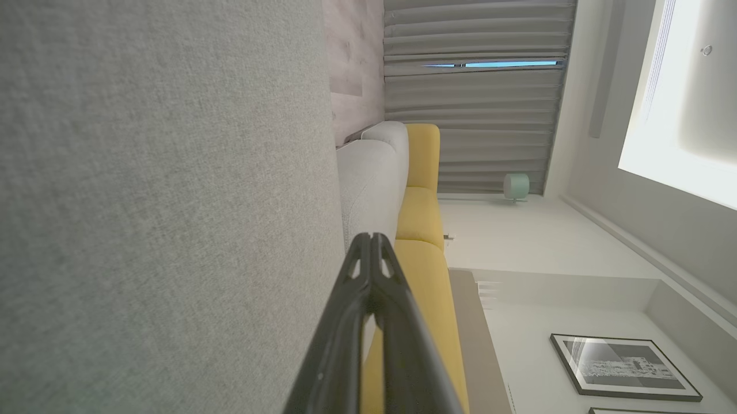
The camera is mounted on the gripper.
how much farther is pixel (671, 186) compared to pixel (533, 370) 0.49 metres
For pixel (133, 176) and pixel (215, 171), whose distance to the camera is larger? Pixel (215, 171)
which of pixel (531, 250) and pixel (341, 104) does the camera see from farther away Pixel (531, 250)
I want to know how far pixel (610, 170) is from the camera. 2.73 metres
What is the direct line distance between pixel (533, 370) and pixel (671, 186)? 1.83 metres
